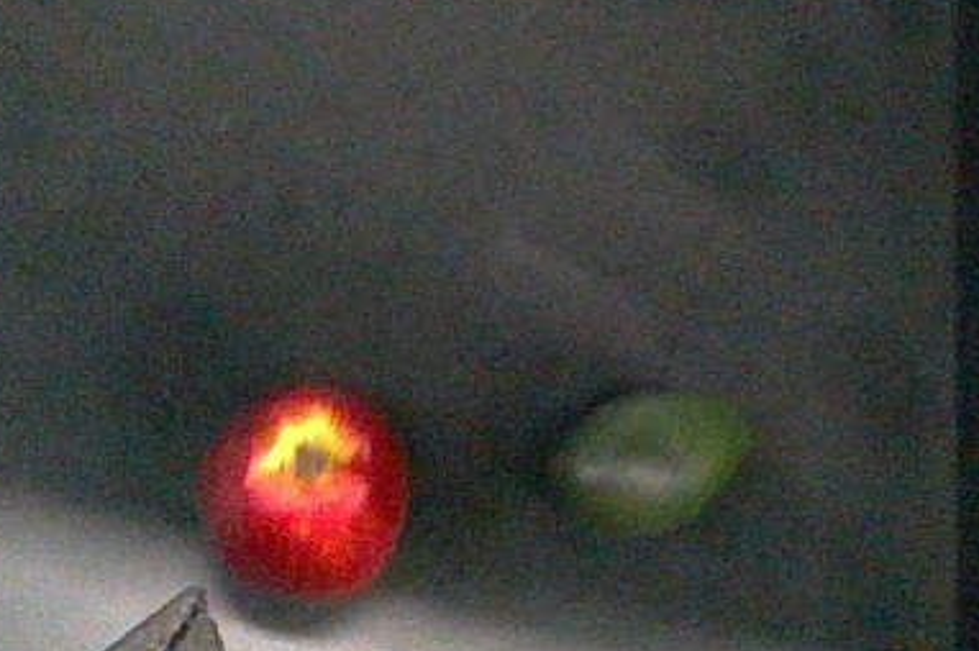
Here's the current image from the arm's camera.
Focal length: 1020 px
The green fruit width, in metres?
0.072
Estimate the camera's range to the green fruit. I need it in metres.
0.390
